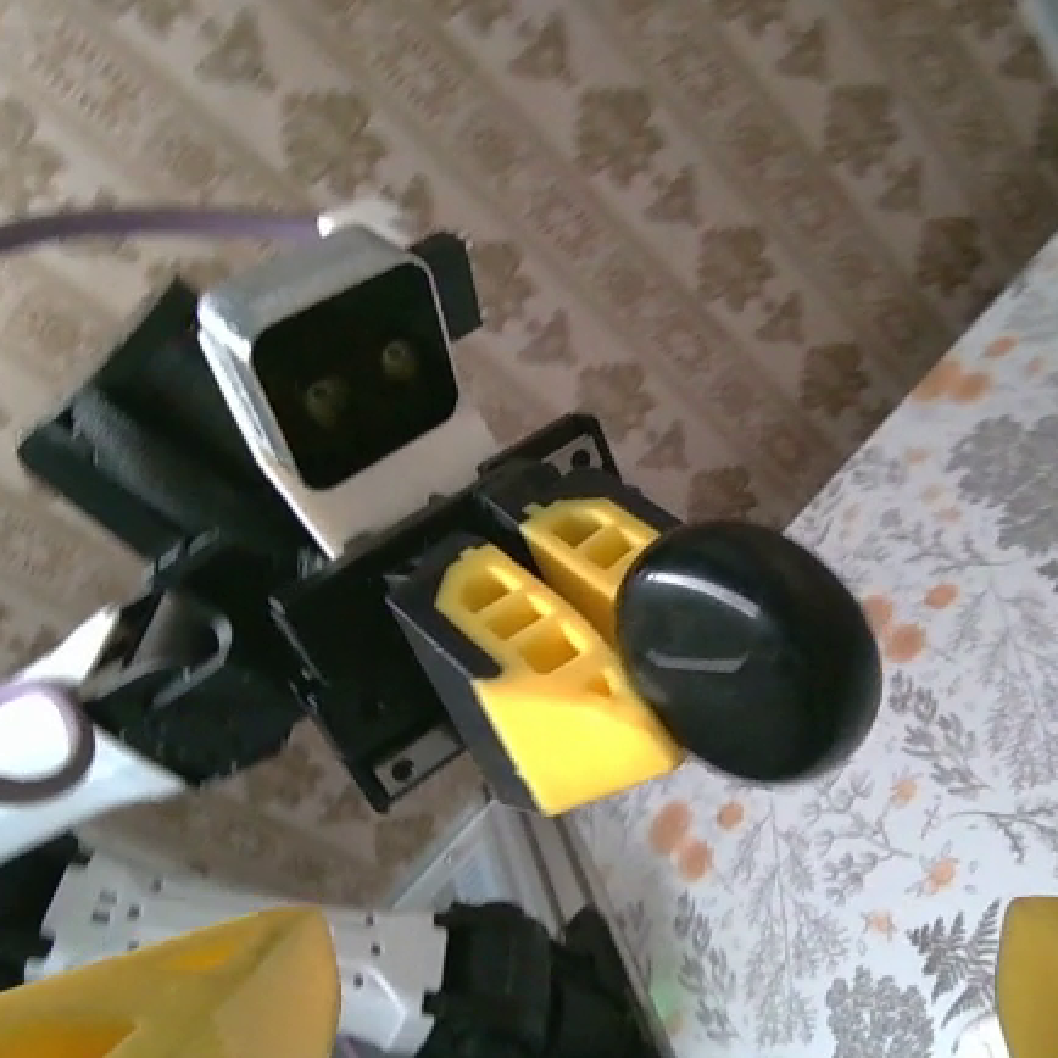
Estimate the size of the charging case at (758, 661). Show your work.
True size ≈ 4.8 cm
Endpoints: (664, 534), (835, 765)
Size in the image = √((835 - 664)² + (765 - 534)²) = 287 px
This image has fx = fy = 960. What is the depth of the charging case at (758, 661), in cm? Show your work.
Distance from the camera = focal length · true size / size in the image = 960 · 4.8 / 287 = 16.1 cm
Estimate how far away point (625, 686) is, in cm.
17.4
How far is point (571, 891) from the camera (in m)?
0.717
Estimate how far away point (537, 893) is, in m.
0.743
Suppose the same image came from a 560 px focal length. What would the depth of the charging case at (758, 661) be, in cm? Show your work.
Distance from the camera = focal length · true size / size in the image = 560 · 4.8 / 287 = 9.4 cm
